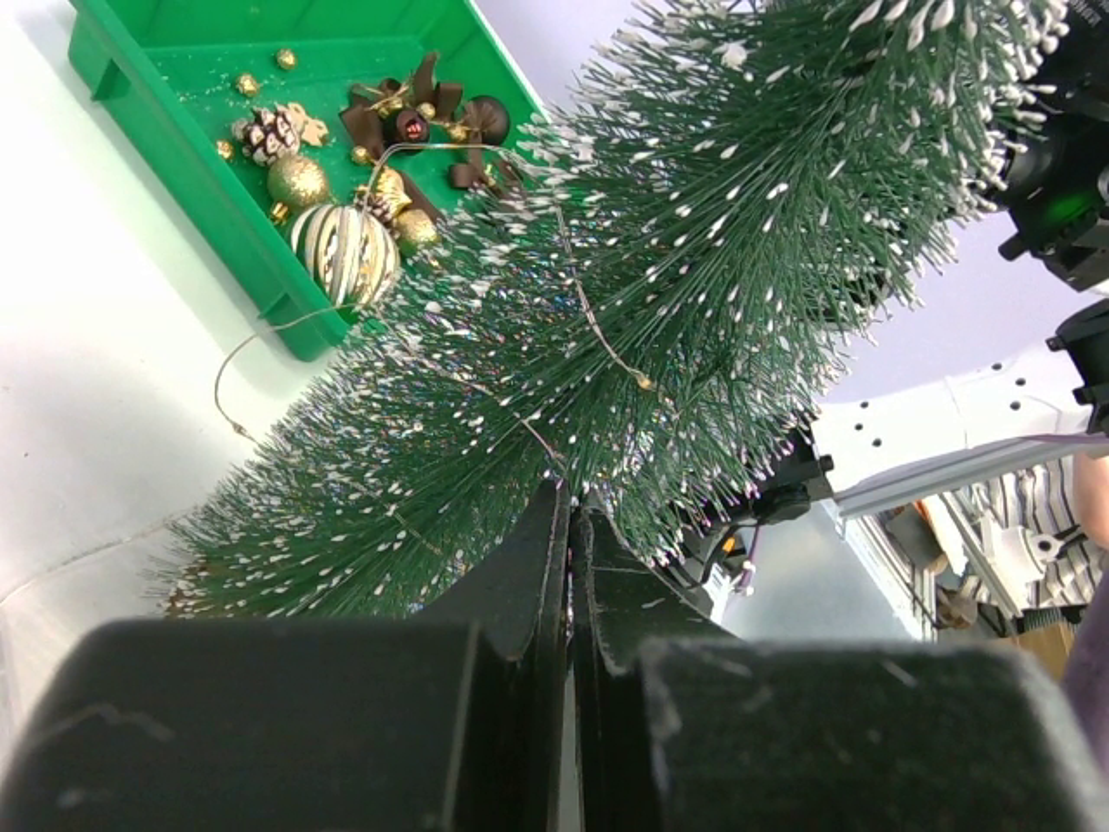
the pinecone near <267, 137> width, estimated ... 3.5 centimetres
